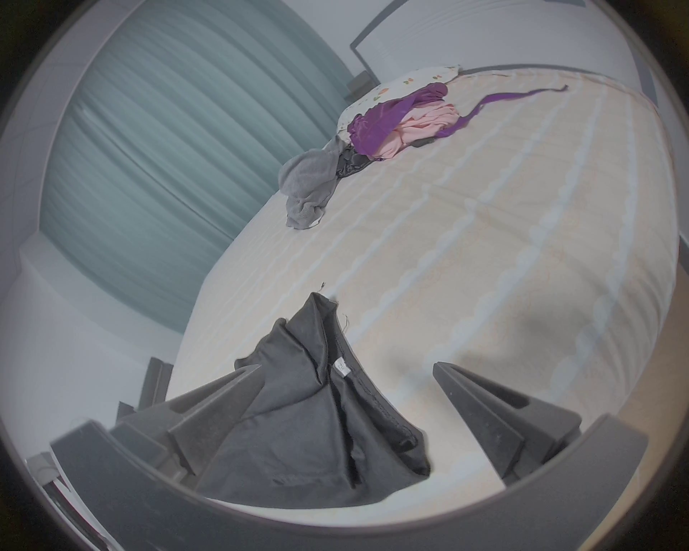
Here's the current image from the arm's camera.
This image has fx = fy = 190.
How far apart are point <214, 274> and point <468, 416> in real space, point to point? Tell me briefly.
=> Close to 1327 mm.
Could you figure out which of point <338, 343> and point <214, 274> is farther away? Tell me briefly.
=> Point <214, 274>.
Need the closer of point <272, 288> and point <468, 416> to the camera. Tell me briefly.
=> Going with point <468, 416>.
Which one is more in the foreground, point <214, 328> or point <289, 311>? Answer in a sentence.
=> That would be point <289, 311>.
